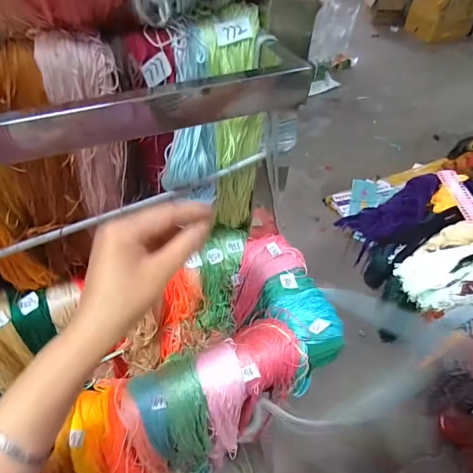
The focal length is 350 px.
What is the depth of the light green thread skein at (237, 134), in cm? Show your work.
Edge pixels: (228, 6), (246, 223)
Real span ≈ 26.5 cm
Span in pixels = √((246 − 228)² + (223 − 6)²) = 218 px
Depth = focal length × real span ÷ span in pixels = 350 × 26.5 ÷ 218 = 42.5 cm
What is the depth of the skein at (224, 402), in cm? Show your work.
Edge pixels: (215, 344), (235, 453)
Real span ≈ 16.5 cm
Span in pixels = √((235 − 215)² + (453 − 344)²) = 111 px
Depth = focal length × real span ÷ span in pixels = 350 × 16.5 ÷ 111 = 52.0 cm
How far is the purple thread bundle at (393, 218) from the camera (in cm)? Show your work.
Edge pixels: (341, 228), (435, 175)
Real span ≈ 37.2 cm
Span in pixels = √((435 − 341)² + (228 − 175)²) = 108 px
Depth = focal length × real span ÷ span in pixels = 350 × 37.2 ÷ 108 = 120.6 cm
